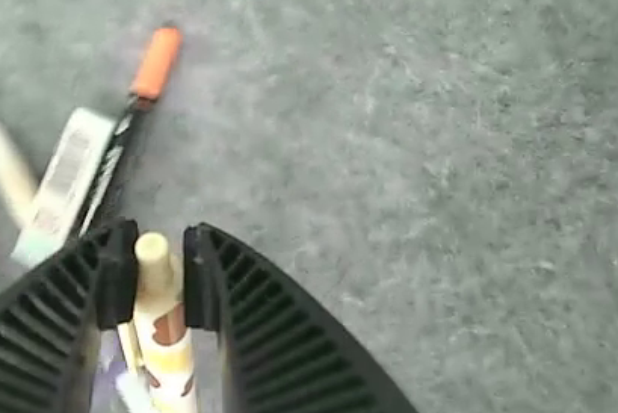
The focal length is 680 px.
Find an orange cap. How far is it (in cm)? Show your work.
Location: (165, 41)
Endpoints: (143, 95), (172, 26)
Span in the image = sqrt((172 - 143)^2 + (95 - 26)^2) = 75 px
Actual span ≈ 2.9 cm
Distance = focal length * actual span / span in the image = 680 * 2.9 / 75 = 26.3 cm
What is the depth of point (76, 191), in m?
0.250
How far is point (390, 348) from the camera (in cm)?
25.8
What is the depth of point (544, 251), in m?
0.247
